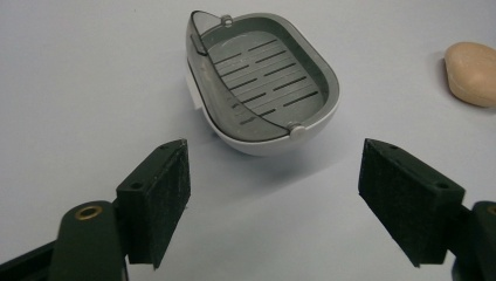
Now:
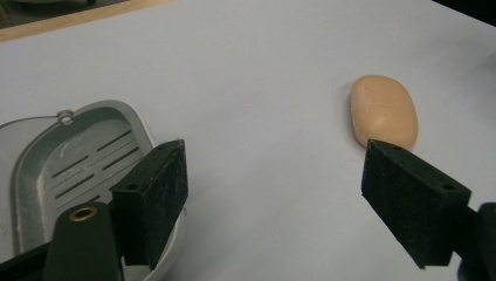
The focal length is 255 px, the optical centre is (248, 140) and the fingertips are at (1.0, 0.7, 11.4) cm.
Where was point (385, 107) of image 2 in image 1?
[483, 63]
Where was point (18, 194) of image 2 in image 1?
[195, 68]
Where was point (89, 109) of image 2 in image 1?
[247, 17]
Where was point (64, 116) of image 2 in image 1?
[228, 19]
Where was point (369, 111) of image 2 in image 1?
[468, 66]
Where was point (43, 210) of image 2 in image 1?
[212, 83]
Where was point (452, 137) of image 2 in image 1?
out of view
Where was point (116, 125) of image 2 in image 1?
[265, 35]
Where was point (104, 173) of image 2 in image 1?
[258, 65]
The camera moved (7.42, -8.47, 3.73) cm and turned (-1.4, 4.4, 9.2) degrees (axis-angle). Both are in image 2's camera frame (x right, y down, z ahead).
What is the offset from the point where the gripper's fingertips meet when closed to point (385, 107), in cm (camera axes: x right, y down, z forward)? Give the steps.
Same point in image 1: (483, 63)
Lens distortion: small
Without the rotation = (483, 63) rotated by (1.4, -4.4, -9.2) degrees = (437, 28)
Shift in y = 28 - 107 = -79 px
Pixels from centre = 28 - 140 = -112 px
Depth = (focal length * move down - pixels from centre * move ahead) / shift = (255 * (-8.47) - (-112) * 3.73) / (-79) = (-2159.85 - (-417.76)) / (-79) = -1742.09 / (-79) = 22.1 cm
Right of the camera = (x - centre x) * depth / focal length = (385 - 248) * 22.1 / 255 = 11.9 cm
Down from the camera = (y - centre y) * depth / focal length = (107 - 140) * 22.1 / 255 = -2.9 cm
From the fingertips = (right, down, depth) - fingertips = (11.9, -2.9, 22.1) - (1.0, 0.7, 11.4) = (10.9, -3.6, 10.7) cm
Is that point where the fingertips would close? no
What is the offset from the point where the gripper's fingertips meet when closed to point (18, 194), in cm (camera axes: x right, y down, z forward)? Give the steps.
Same point in image 1: (195, 68)
Lens distortion: small
Without the rotation = (195, 68) rotated by (1.4, -4.4, -9.2) degrees = (162, 71)
Shift in x = 162 - 18 = 144 px
Pixels from centre = 162 - 248 = -86 px
Depth = (focal length * move right - pixels from centre * move ahead) / shift = (255 * 7.42 - (-86) * 3.73) / 144 = (1892.1 - (-320.78)) / 144 = 2212.88 / 144 = 15.4 cm
Right of the camera ≈ -14.1 cm
Down from the camera ≈ 3.3 cm
From the fingertips = (right, down, depth) - fingertips = (-14.1, 3.3, 15.4) - (1.0, 0.7, 11.4) = (-15.1, 2.6, 4.0) cm
Is that point where the fingertips would close? no
